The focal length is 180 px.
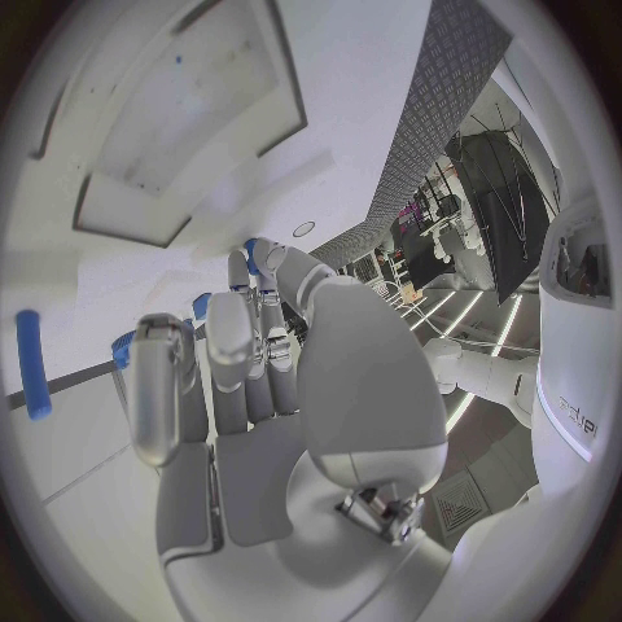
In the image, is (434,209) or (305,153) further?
(434,209)

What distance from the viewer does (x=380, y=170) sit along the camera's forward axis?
0.377ft

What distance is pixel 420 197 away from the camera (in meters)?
1.893

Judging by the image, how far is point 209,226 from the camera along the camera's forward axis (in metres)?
0.087

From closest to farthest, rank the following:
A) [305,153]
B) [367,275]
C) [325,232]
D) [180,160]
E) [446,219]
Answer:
[180,160], [305,153], [325,232], [446,219], [367,275]

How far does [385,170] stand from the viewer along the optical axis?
13.3 centimetres

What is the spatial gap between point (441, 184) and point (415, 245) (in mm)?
850

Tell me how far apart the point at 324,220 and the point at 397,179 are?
0.094 m

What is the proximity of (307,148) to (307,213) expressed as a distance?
0.197 ft

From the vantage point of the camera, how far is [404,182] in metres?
0.166

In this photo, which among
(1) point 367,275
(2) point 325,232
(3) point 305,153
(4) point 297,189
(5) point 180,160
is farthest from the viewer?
(1) point 367,275

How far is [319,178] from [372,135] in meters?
0.038

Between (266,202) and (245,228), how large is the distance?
0.89 inches

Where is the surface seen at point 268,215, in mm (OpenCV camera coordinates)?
(-24, -50, 108)

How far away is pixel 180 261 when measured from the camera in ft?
0.319

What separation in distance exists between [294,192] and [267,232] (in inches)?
1.50

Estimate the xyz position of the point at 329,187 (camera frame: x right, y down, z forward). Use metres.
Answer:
(0.017, -0.069, 0.111)

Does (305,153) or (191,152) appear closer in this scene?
(191,152)

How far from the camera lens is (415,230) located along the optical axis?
2.223 m

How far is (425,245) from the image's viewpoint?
2.286 meters

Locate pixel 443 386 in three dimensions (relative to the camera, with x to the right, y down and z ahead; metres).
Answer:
(0.357, 0.159, 0.350)

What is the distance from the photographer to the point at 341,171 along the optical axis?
99 mm
